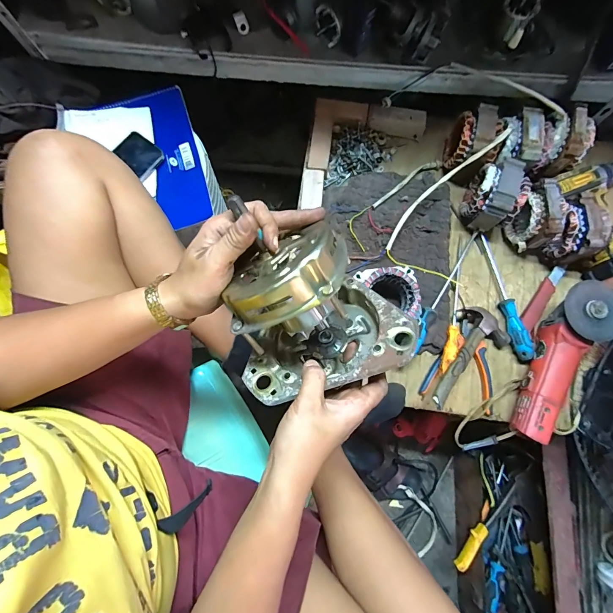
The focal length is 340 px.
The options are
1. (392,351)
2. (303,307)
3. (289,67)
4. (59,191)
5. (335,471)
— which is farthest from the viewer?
(289,67)

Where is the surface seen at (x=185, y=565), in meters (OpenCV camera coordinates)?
(-0.127, 0.271, 0.352)

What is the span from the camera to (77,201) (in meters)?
0.400

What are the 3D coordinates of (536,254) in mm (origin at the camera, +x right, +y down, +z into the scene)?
(449, -102, 659)

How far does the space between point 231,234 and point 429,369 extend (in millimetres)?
488

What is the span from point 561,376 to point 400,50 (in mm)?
633

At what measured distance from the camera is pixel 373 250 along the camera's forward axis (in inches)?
25.28

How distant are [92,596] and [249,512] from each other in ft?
0.376

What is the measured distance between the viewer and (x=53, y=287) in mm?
400

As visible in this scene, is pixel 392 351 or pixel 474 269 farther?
pixel 474 269

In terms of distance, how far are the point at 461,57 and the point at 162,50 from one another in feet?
1.829

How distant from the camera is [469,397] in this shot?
607mm

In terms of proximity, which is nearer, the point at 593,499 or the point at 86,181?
the point at 86,181

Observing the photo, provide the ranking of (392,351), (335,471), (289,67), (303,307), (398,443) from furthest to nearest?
(398,443) → (289,67) → (335,471) → (392,351) → (303,307)

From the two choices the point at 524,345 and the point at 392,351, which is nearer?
the point at 392,351

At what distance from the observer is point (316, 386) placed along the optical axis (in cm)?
28.5

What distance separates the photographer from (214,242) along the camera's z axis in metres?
0.278

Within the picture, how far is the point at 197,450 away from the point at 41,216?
14.89 inches

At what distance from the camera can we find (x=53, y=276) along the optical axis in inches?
15.75

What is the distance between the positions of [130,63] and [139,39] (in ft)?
0.157

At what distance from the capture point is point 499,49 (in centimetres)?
61.8

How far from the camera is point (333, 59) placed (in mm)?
648

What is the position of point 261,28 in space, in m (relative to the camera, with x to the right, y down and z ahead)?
(-0.088, -0.542, 0.657)
